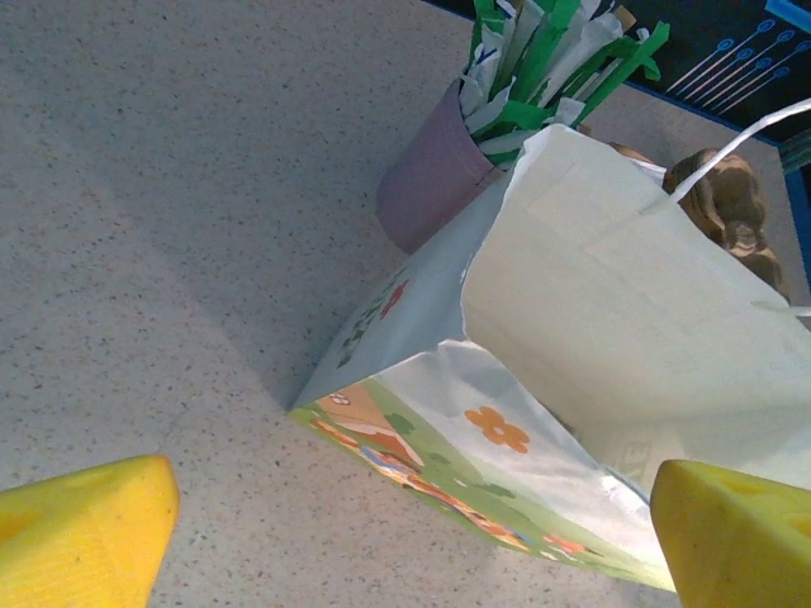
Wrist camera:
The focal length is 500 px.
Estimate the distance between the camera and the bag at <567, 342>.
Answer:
32.8 centimetres.
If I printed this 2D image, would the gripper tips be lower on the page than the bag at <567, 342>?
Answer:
Yes.
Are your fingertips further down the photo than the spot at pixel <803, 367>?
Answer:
Yes.
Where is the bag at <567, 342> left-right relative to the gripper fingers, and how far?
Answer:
Right 10.2 centimetres.
